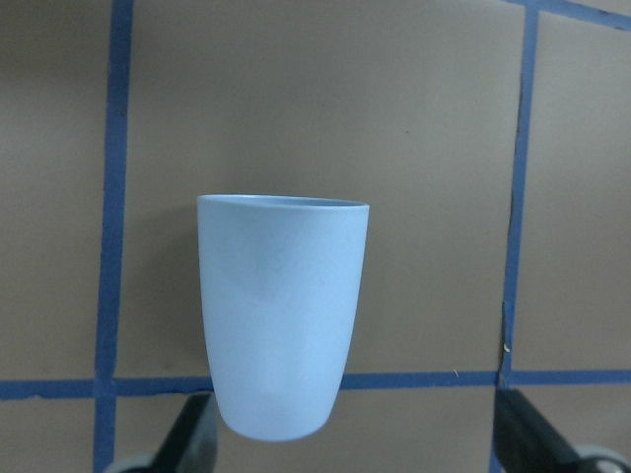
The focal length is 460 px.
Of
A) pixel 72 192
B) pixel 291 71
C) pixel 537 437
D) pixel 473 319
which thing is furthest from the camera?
pixel 473 319

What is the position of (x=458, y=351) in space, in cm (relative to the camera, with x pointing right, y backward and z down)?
(8.9, -28.8, 7.1)

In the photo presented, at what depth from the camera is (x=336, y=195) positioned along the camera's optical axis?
26.0 cm

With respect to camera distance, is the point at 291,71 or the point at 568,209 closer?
the point at 291,71

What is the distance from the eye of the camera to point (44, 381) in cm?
22.3

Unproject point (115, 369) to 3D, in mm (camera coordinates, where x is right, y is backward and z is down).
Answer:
(-102, -232, 66)

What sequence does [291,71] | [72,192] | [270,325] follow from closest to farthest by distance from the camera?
[270,325]
[72,192]
[291,71]

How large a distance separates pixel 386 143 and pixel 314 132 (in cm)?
4.4

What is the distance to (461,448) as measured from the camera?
0.293 m

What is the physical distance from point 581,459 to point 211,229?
0.143m

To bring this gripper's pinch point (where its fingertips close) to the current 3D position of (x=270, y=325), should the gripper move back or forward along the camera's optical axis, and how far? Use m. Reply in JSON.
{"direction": "forward", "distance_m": 0.022}

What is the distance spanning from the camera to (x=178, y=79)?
0.765ft

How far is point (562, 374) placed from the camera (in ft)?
1.024

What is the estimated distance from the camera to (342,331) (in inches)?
7.86

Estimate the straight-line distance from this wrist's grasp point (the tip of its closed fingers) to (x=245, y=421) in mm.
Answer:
60

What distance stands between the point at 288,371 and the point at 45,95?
0.172m

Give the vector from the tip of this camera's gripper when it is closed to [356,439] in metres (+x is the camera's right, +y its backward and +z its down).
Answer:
(0.011, -0.111, 0.062)

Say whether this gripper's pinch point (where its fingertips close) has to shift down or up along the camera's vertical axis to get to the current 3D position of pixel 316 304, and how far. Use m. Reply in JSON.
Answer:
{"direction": "up", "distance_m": 0.031}

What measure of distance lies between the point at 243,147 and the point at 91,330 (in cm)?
12.1

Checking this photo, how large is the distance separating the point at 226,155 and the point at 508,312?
202 millimetres

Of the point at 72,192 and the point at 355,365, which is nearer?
the point at 72,192

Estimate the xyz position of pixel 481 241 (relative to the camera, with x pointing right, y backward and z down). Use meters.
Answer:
(0.104, -0.288, 0.002)

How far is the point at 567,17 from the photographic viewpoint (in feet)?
0.973

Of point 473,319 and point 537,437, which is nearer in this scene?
point 537,437

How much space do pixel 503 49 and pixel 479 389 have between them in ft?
0.706

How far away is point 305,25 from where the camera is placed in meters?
0.250

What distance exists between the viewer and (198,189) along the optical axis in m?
0.239
